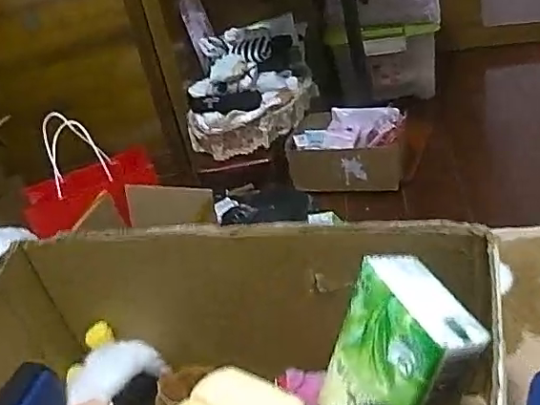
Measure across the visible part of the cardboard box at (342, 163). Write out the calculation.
Actual size ≈ 23.9 cm
Edges: (288, 167), (404, 159)
Apparent size = sqrt((404 - 288)^2 + (167 - 159)^2) = 116 px
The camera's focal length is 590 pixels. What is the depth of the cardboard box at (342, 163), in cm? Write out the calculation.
Depth = focal length * actual size / apparent size = 590 * 23.9 / 116 = 121.6 cm
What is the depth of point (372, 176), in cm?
119.5
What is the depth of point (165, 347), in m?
0.305
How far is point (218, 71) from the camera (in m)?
1.241
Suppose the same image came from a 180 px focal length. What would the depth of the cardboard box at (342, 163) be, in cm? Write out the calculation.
Depth = focal length * actual size / apparent size = 180 * 23.9 / 116 = 37.1 cm
